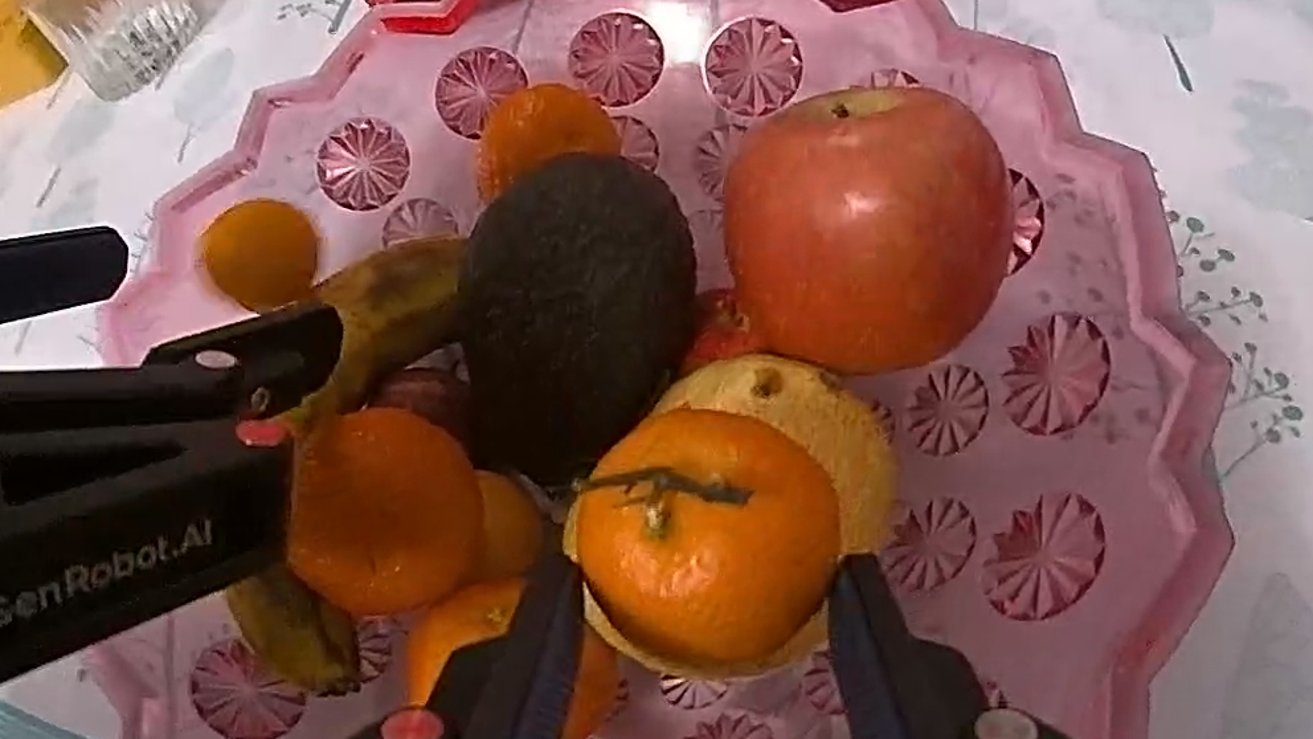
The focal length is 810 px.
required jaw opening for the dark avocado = 5 centimetres
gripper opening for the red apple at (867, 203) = 6 centimetres
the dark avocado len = 8 centimetres
